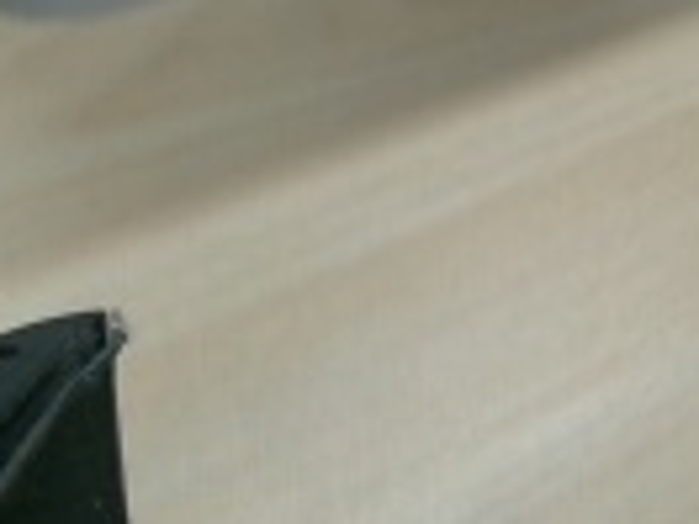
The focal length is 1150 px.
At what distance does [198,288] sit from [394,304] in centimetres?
3.4

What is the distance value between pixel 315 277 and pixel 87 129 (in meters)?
0.055

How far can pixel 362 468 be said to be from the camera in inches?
7.18

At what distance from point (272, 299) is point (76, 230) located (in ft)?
0.122

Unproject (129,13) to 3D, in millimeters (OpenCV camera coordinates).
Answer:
(-45, -52, 247)

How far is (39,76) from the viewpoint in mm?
232

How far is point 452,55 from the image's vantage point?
0.247 m

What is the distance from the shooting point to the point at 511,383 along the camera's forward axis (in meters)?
0.195

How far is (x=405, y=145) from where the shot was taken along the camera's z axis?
0.751 ft

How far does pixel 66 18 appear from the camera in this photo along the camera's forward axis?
9.56 inches

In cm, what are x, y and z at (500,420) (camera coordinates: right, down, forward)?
(2.5, 2.7, 19.0)

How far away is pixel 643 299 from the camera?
209mm

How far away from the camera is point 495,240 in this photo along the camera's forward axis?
215 mm

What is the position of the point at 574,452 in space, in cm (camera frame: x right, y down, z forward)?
(3.7, 3.2, 18.7)

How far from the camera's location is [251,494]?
17.8cm
